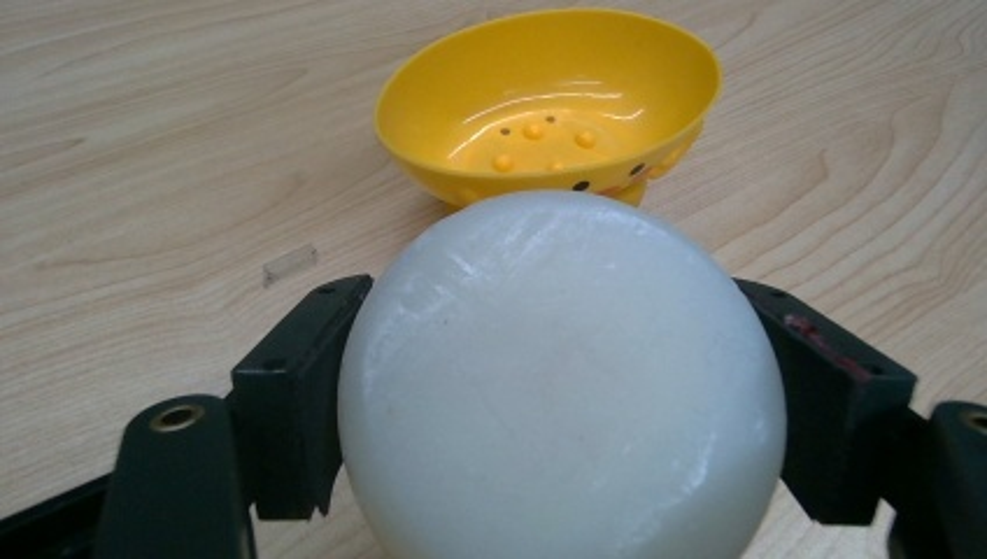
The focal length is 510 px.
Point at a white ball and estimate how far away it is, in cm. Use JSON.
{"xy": [564, 401], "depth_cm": 6.7}
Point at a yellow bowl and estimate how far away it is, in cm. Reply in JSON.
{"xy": [557, 98], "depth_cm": 20.6}
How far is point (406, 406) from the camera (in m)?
0.069
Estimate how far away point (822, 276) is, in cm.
21.1
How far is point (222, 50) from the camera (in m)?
0.246
